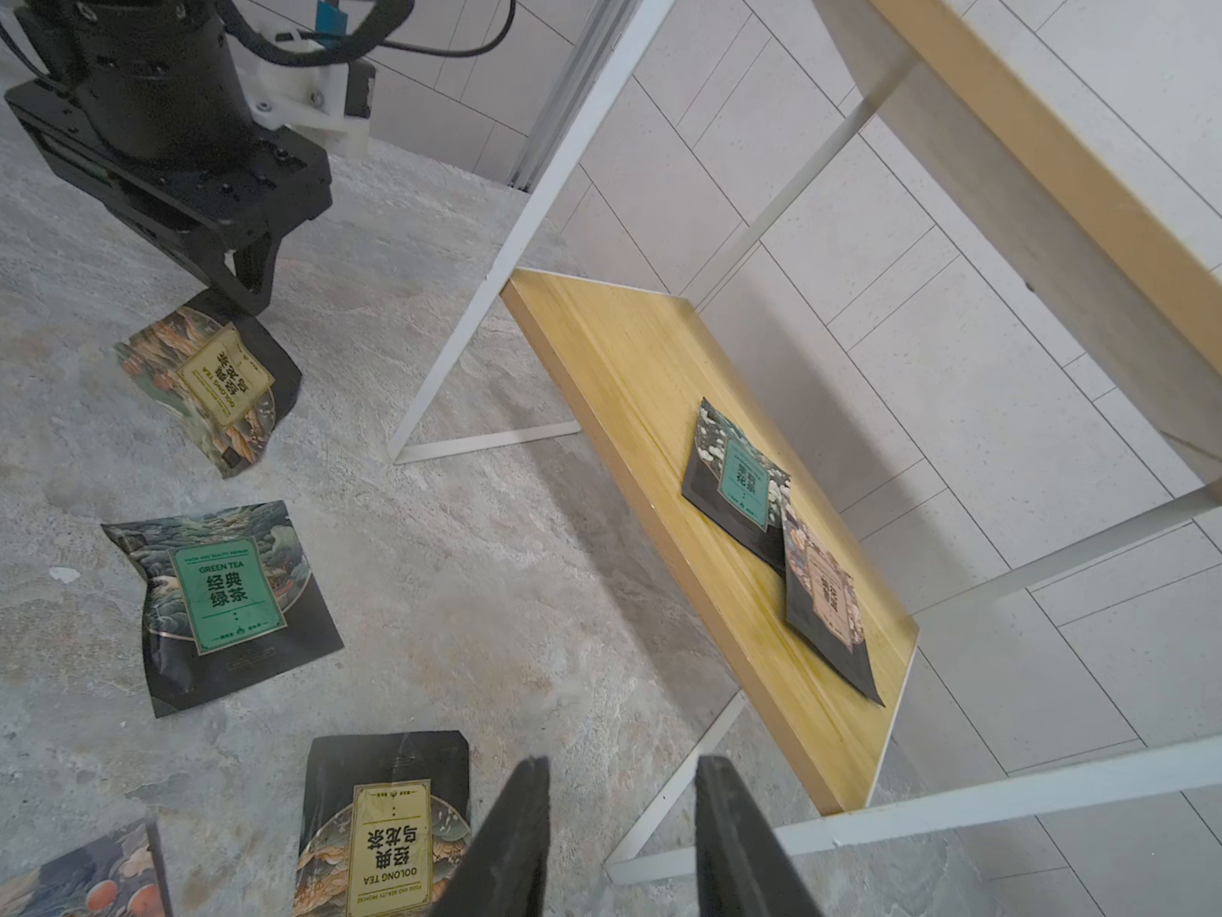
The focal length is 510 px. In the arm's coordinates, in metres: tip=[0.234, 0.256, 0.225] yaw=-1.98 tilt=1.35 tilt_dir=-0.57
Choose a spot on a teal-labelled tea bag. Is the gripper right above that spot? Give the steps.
Teal-labelled tea bag: at (739, 484)
Going straight down, the gripper lands: below the picture
Error right in the picture ≈ 0.108 m
Error up in the picture ≈ 0.181 m
Picture right, in the arm's axes = (cos(yaw), sin(yaw)) = (cos(-1.98), sin(-1.98)) = (-0.398, -0.917)
Picture up, in the arm's axes = (-sin(yaw), cos(yaw)) = (0.917, -0.398)
Move = error right × picture right + error up × picture up = 0.108 × (-0.398, -0.917) + 0.181 × (0.917, -0.398) = (0.123, -0.171) m
Goal = tip + move = (0.234, 0.256) + (0.123, -0.171) = (0.357, 0.085) m
Distance to move = √(0.123² + (-0.171)²) = 0.211 m
Lined up (within 0.02 m)? 0.211 ≥ 0.02, so no
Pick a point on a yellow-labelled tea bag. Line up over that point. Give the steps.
Yellow-labelled tea bag: at (388, 826)
Going straight down, the gripper lands: below the picture
Error right in the picture ≈ 0.011 m
Error up in the picture ≈ 0.043 m
Picture right, in the arm's axes = (cos(yaw), sin(yaw)) = (cos(-1.98), sin(-1.98)) = (-0.398, -0.917)
Picture up, in the arm's axes = (-sin(yaw), cos(yaw)) = (0.917, -0.398)
Move = error right × picture right + error up × picture up = 0.011 × (-0.398, -0.917) + 0.043 × (0.917, -0.398) = (0.035, -0.027) m
Goal = tip + move = (0.234, 0.256) + (0.035, -0.027) = (0.269, 0.229) m
Distance to move = √(0.035² + (-0.027)²) = 0.044 m
Lined up already (within 0.02 m)? 0.044 ≥ 0.02, so no
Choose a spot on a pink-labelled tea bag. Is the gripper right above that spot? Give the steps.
Pink-labelled tea bag: at (828, 594)
Going straight down, the gripper lands: below the picture
Error right in the picture ≈ 0.167 m
Error up in the picture ≈ 0.137 m
Picture right, in the arm's axes = (cos(yaw), sin(yaw)) = (cos(-1.98), sin(-1.98)) = (-0.398, -0.917)
Picture up, in the arm's axes = (-sin(yaw), cos(yaw)) = (0.917, -0.398)
Move = error right × picture right + error up × picture up = 0.167 × (-0.398, -0.917) + 0.137 × (0.917, -0.398) = (0.059, -0.208) m
Goal = tip + move = (0.234, 0.256) + (0.059, -0.208) = (0.293, 0.048) m
Distance to move = √(0.059² + (-0.208)²) = 0.216 m
Lined up (within 0.02 m)? 0.216 ≥ 0.02, so no
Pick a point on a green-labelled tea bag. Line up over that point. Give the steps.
Green-labelled tea bag: at (227, 594)
Going straight down, the gripper lands: below the picture
Error right in the picture ≈ -0.099 m
Error up in the picture ≈ 0.117 m
Picture right, in the arm's axes = (cos(yaw), sin(yaw)) = (cos(-1.98), sin(-1.98)) = (-0.398, -0.917)
Picture up, in the arm's axes = (-sin(yaw), cos(yaw)) = (0.917, -0.398)
Move = error right × picture right + error up × picture up = -0.099 × (-0.398, -0.917) + 0.117 × (0.917, -0.398) = (0.147, 0.044) m
Goal = tip + move = (0.234, 0.256) + (0.147, 0.044) = (0.381, 0.300) m
Distance to move = √(0.147² + 0.044²) = 0.153 m
Lined up already (within 0.02 m)? 0.153 ≥ 0.02, so no
